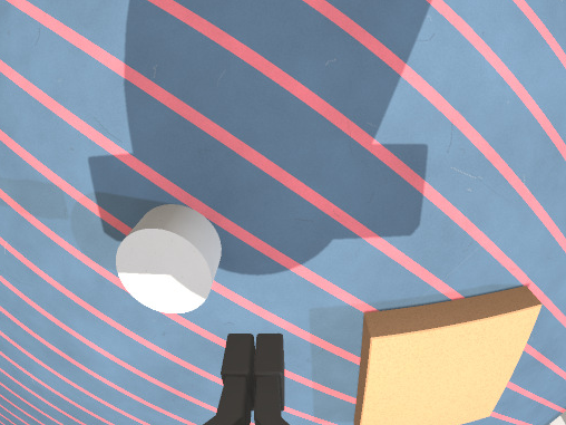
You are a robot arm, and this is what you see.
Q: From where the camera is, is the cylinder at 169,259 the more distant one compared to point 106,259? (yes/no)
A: No
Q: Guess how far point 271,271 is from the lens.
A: 0.167m
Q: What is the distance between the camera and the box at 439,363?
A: 0.168m
